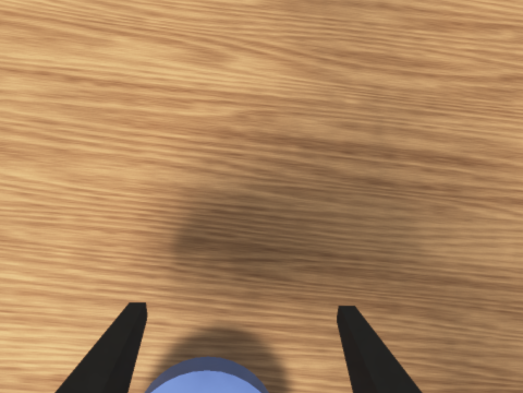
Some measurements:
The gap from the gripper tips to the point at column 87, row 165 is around 10.3 centimeters.
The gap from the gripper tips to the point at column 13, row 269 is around 11.1 centimeters.
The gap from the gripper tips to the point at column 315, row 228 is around 6.1 centimeters.
